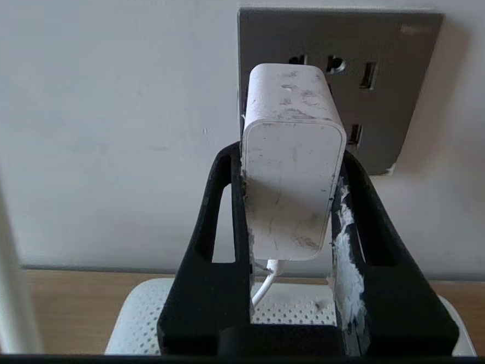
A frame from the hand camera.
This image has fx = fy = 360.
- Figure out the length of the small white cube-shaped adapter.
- 0.073 m.
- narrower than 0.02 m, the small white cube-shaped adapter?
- No.
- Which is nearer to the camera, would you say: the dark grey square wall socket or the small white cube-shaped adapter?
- The small white cube-shaped adapter.
